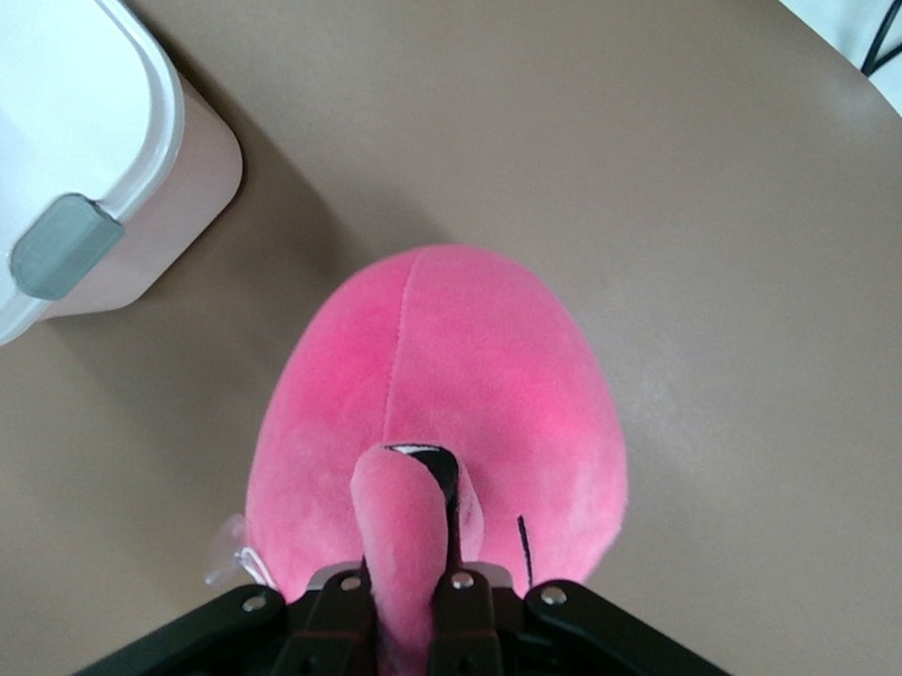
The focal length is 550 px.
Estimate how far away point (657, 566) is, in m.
0.432
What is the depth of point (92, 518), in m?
0.480
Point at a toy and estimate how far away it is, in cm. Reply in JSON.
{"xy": [443, 345], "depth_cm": 18.8}
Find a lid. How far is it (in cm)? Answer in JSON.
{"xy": [92, 113], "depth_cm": 29.6}
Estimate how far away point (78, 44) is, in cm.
29.5
